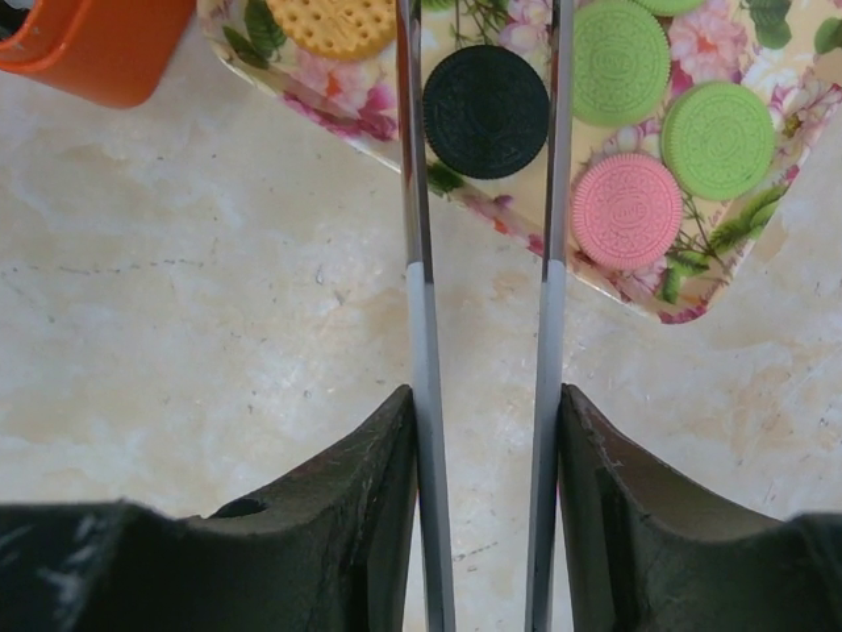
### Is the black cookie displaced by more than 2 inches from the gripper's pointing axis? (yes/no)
No

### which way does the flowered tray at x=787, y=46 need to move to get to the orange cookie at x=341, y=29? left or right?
Left

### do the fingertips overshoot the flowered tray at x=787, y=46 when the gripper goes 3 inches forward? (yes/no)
No

